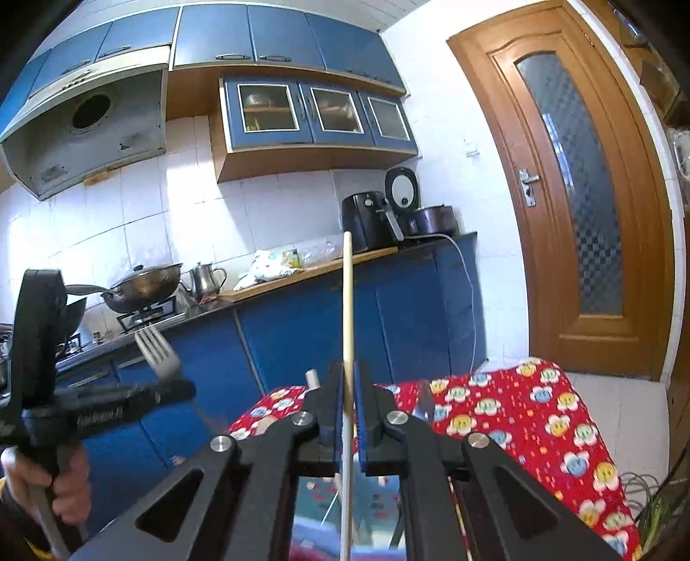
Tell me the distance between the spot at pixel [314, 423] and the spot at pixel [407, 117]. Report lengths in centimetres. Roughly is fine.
176cm
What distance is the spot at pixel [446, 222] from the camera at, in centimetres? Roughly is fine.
125cm
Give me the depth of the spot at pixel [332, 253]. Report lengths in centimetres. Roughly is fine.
109cm
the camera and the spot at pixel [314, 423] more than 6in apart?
Nope
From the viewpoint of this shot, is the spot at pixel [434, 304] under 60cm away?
Nope
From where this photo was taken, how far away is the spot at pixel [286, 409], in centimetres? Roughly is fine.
46cm
